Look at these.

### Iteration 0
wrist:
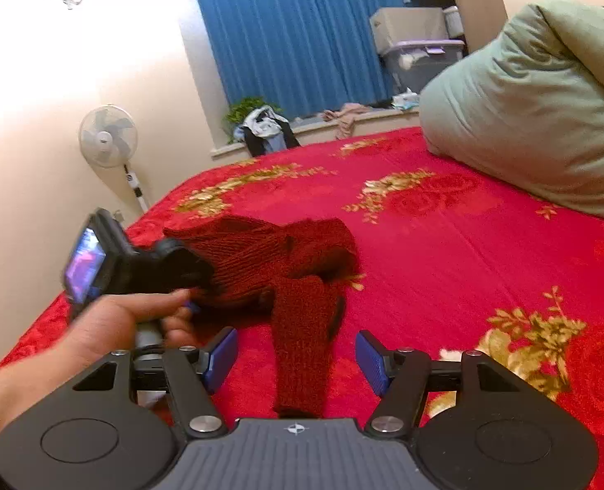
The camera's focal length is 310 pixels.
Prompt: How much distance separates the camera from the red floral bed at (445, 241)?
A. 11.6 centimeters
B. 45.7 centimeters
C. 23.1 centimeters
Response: B

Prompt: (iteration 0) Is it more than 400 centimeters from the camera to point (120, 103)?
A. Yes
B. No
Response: B


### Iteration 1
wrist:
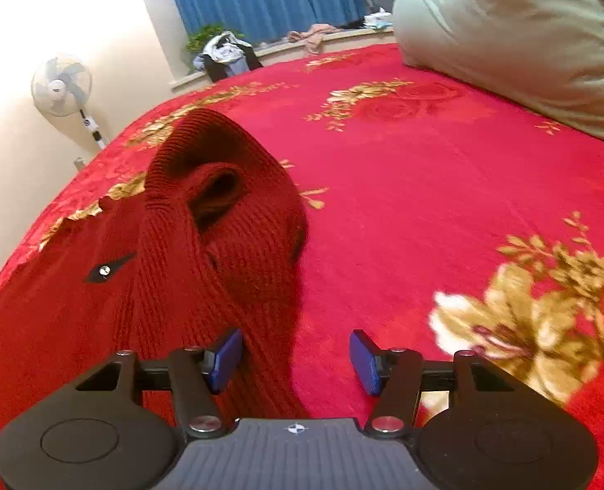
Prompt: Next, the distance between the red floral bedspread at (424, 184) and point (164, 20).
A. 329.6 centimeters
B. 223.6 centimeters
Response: B

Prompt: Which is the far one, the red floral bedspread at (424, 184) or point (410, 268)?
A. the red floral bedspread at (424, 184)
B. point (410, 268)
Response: A

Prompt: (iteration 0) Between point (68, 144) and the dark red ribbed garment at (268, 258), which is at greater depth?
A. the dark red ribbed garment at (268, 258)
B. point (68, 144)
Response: B

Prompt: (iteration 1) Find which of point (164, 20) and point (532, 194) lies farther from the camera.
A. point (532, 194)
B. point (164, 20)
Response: B

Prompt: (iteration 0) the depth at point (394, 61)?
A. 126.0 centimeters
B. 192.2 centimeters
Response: B

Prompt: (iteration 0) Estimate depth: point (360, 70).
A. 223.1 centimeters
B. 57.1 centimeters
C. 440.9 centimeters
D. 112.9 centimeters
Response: A

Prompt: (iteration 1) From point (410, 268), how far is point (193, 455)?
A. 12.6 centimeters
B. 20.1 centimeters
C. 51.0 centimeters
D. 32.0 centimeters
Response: B

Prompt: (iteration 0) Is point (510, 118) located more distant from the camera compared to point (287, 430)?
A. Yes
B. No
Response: A

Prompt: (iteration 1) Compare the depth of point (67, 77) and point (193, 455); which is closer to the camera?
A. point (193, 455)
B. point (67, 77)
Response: A

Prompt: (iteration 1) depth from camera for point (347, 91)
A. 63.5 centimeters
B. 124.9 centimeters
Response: A

